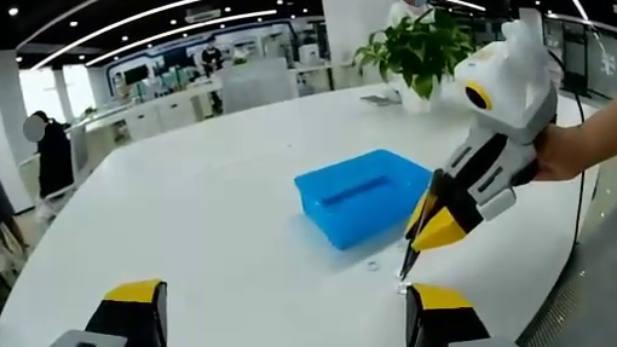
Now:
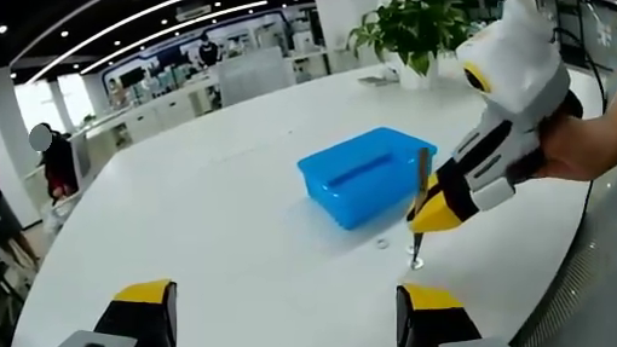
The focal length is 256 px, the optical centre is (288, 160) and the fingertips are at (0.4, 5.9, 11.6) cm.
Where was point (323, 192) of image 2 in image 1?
[318, 210]
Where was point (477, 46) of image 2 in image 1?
[480, 66]
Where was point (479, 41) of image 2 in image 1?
[483, 61]
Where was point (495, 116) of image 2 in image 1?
[486, 130]
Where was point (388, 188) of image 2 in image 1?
[382, 210]
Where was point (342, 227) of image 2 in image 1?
[335, 247]
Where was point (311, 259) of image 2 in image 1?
[303, 275]
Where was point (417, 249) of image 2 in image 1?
[406, 274]
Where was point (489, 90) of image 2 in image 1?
[490, 106]
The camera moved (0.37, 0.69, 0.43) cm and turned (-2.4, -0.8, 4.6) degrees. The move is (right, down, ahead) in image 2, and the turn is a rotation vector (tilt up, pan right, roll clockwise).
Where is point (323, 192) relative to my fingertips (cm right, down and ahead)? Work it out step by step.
Match in image 1: (318, 210)
Lens distortion: small
With the camera's turn undone = (318, 210) rotated by (2.4, 0.8, -4.6) degrees = (325, 196)
Shift in y = 196 - 192 = 4 px, too small to triangulate
Estimated depth ≈ 30.4 cm
Right of the camera = (x - centre x) × depth / focal length = (323 - 288) × 30.4 / 256 = 4.2 cm
Down from the camera = (y - centre y) × depth / focal length = (192 - 160) × 30.4 / 256 = 3.8 cm
Offset = (right, down, depth) - fingertips = (4.2, 3.8, 30.4) - (0.4, 5.9, 11.6) = (3.8, -2.1, 18.8) cm
Is that point where the fingertips would close? no
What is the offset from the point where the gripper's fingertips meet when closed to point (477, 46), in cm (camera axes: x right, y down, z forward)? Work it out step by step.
Match in image 1: (480, 66)
Lens distortion: too large to triangulate
Estimated depth ≈ 12.4 cm
Right of the camera ≈ 12.6 cm
Down from the camera ≈ -7.7 cm
Offset = (right, down, depth) - fingertips = (12.6, -7.7, 12.4) - (0.4, 5.9, 11.6) = (12.2, -13.6, 0.8) cm
Is that point where the fingertips would close? no
